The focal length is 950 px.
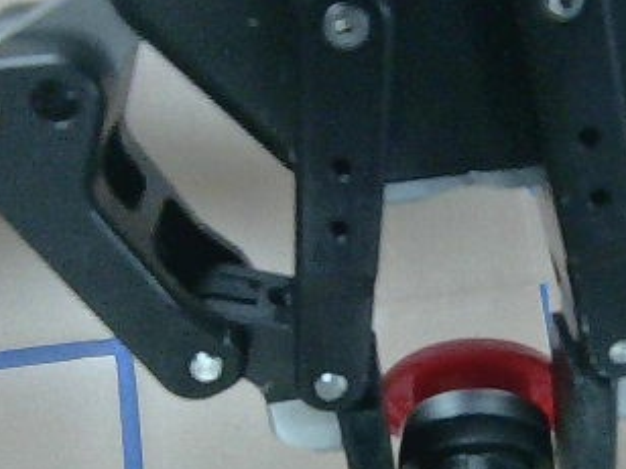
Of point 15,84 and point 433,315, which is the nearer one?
point 15,84

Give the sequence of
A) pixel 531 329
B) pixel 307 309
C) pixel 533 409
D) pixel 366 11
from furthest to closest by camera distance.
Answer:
pixel 531 329, pixel 533 409, pixel 307 309, pixel 366 11

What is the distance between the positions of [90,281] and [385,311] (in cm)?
39.7

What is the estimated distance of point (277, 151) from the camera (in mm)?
128

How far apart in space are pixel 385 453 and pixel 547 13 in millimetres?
82

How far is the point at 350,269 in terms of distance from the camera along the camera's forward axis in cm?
13.5

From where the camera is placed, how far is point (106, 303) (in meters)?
0.142

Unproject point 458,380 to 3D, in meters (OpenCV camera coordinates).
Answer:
(0.029, 0.029, 0.185)

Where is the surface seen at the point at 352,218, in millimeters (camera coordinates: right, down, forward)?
(5, -2, 130)

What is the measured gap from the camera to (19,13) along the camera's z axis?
134 mm

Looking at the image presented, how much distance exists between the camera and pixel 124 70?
0.442 feet

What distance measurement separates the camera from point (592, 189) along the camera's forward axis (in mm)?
124

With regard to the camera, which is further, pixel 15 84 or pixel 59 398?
pixel 59 398

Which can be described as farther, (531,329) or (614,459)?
(531,329)

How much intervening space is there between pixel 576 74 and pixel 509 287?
421 millimetres

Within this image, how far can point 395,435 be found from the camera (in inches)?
7.49

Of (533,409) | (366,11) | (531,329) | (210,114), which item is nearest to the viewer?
(366,11)

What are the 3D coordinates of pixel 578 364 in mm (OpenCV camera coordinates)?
(43, 21, 148)

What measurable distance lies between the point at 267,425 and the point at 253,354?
0.375 m

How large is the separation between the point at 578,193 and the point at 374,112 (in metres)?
0.029

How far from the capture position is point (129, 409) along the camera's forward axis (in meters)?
0.527

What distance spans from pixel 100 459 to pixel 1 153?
1.376 ft

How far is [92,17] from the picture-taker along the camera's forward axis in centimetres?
13.2
